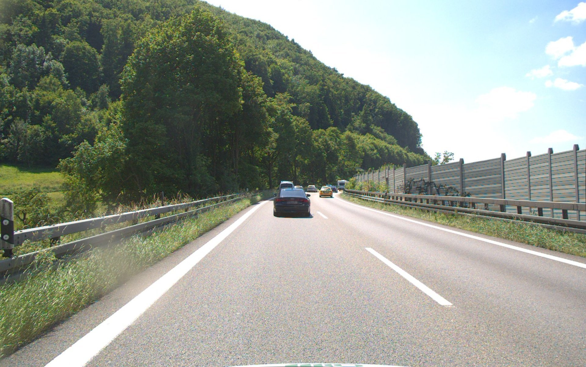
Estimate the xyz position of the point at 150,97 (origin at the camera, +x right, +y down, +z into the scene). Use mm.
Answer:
(-12312, -6618, 41256)

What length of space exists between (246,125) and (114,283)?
54364mm

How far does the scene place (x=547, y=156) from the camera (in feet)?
75.8

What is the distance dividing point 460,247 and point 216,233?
24.1 feet

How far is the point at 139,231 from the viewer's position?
9.99 metres

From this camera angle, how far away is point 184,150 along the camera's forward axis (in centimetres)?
5431

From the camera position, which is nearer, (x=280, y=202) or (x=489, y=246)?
(x=489, y=246)

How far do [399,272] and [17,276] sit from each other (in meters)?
6.10

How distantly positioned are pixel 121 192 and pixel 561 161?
112ft

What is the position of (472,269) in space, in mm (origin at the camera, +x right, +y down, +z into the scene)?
(3268, 1595, 9238)

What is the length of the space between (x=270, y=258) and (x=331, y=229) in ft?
25.4

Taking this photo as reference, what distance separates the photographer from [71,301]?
5734mm

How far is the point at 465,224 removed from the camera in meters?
19.6

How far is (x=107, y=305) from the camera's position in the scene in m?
6.21

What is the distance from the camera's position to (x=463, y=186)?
3158 cm

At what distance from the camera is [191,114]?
4535 cm

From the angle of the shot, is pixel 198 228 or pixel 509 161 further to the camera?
pixel 509 161

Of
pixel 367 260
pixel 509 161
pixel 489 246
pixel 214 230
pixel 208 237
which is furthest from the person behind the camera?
pixel 509 161

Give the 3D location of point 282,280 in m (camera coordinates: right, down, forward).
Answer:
(-0.25, 1.54, 7.98)

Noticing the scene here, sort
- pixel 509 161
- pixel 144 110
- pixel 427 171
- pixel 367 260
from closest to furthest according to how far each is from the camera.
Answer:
pixel 367 260 → pixel 509 161 → pixel 427 171 → pixel 144 110

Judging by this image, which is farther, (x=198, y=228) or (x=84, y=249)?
(x=198, y=228)

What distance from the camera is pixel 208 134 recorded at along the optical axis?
57468mm

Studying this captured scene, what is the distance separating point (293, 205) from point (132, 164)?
72.1 ft
